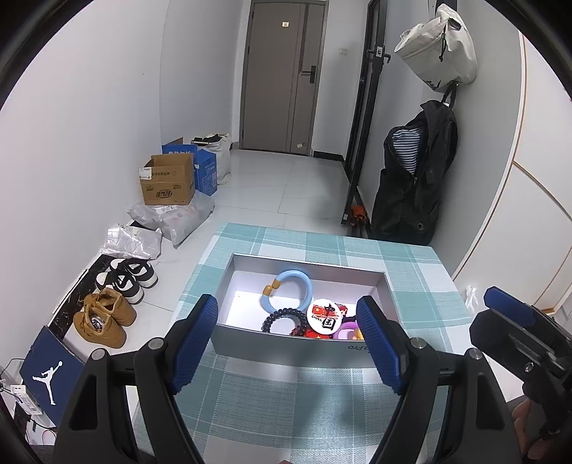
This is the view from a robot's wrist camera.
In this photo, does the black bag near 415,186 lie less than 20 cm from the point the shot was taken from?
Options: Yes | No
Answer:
No
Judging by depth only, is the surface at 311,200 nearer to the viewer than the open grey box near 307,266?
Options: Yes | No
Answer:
No
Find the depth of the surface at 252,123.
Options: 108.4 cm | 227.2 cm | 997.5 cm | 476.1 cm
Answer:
227.2 cm
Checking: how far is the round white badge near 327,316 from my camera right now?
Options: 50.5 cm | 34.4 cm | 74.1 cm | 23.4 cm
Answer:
23.4 cm
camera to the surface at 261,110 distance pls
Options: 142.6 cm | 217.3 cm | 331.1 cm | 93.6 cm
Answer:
217.3 cm
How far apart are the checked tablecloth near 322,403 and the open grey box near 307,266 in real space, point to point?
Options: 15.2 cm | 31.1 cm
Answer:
15.2 cm
